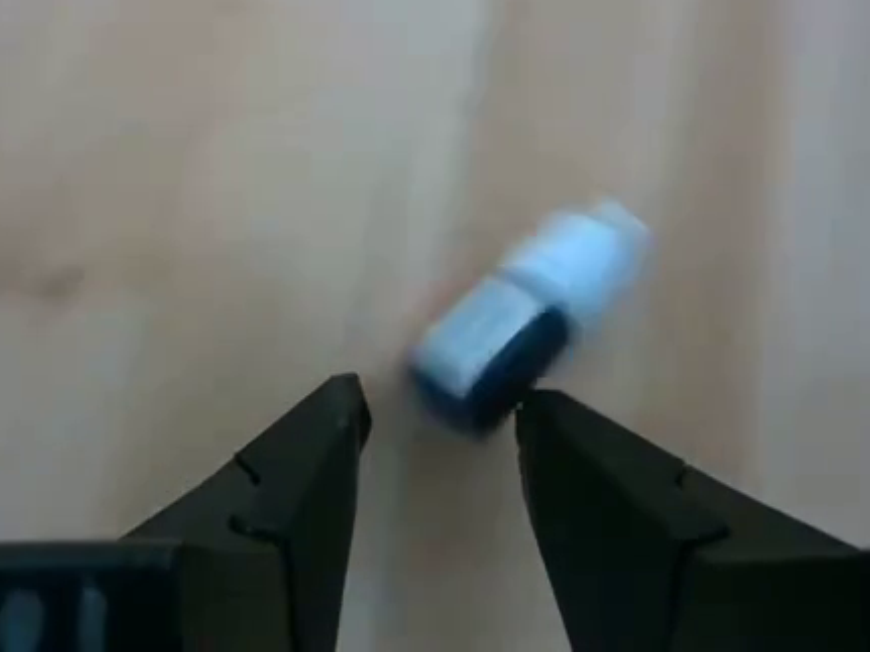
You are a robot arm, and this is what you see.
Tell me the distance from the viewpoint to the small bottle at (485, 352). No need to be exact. Estimated at 10 cm.
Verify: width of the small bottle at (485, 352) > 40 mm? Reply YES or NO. NO
